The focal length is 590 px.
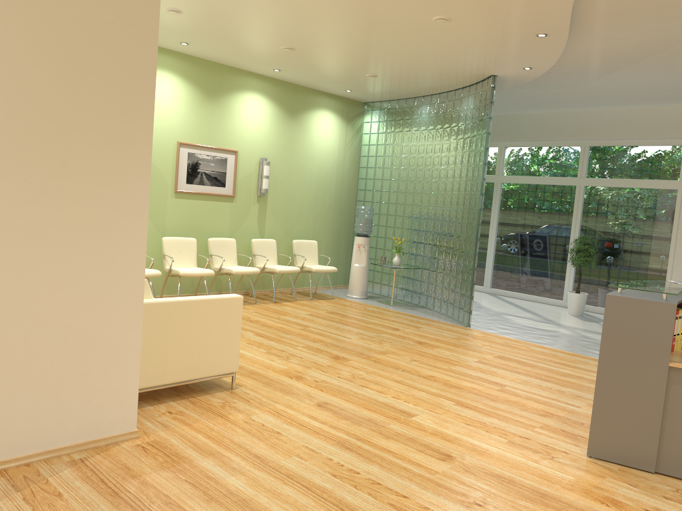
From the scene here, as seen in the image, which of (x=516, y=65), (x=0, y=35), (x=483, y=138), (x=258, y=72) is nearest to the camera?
(x=0, y=35)

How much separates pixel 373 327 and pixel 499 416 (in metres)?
3.09

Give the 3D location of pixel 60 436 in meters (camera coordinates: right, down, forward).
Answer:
(-1.54, 1.00, 3.25)

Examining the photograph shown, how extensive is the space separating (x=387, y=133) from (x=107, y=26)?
7.32m

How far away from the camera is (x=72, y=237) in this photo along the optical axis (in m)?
3.16

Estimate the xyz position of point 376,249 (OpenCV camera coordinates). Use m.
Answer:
(0.62, -0.11, 10.32)

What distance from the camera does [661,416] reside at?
364cm

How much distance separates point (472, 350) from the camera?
6.65 m

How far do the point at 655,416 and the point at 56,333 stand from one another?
355cm

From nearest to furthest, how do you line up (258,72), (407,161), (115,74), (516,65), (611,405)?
(115,74), (611,405), (516,65), (258,72), (407,161)

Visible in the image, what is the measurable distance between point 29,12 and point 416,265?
730cm

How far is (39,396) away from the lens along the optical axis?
3140mm

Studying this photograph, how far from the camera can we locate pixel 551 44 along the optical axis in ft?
20.3

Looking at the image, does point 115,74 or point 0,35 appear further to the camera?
point 115,74

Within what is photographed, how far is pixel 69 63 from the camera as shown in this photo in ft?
10.0

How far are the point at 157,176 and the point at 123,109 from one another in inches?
188

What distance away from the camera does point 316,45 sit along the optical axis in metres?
6.98

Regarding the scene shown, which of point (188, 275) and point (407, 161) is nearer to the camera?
point (188, 275)

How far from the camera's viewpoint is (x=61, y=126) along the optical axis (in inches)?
120

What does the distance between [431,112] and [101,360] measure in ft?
23.6

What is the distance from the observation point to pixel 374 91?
31.0 feet

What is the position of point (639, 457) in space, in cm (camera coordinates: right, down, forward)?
(188, 127, 371)

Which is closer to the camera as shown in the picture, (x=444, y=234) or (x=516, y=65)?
(x=516, y=65)
